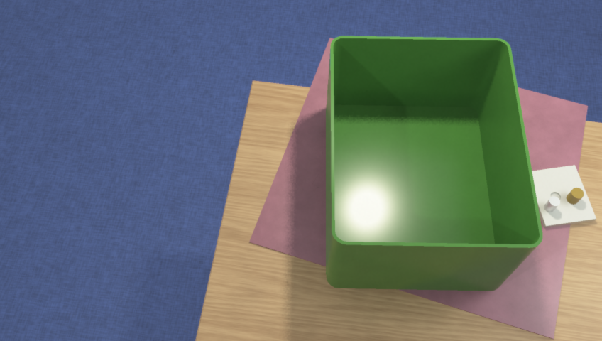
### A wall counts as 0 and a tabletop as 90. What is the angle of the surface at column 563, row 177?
90 degrees.

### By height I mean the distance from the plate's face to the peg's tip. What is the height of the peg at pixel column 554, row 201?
2.6 centimeters.

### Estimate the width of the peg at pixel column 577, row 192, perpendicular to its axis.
2.1 centimeters.

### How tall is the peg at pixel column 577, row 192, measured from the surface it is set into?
2.3 centimeters.

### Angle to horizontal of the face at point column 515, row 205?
90 degrees.

